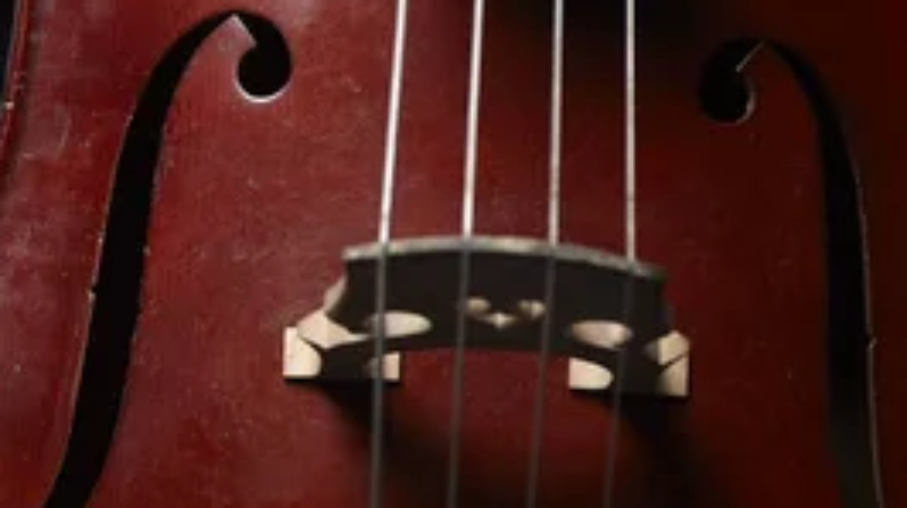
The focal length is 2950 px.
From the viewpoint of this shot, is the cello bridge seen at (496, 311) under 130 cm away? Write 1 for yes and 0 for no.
1

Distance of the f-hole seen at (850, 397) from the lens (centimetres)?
Roughly 68.7 cm from the viewpoint.

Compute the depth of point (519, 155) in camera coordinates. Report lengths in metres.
Point (519, 155) sits about 0.674 m away.

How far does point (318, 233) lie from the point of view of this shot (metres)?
Close to 0.673 m.

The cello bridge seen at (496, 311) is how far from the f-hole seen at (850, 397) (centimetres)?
About 9.8 cm.

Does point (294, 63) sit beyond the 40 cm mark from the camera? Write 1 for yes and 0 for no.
1

